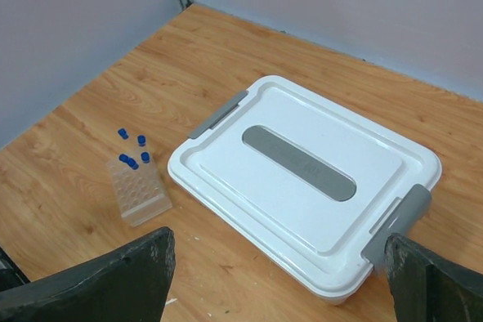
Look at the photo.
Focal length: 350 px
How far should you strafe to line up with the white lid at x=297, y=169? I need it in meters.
0.011 m right.
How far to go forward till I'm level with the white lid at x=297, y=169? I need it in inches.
8.1 in.
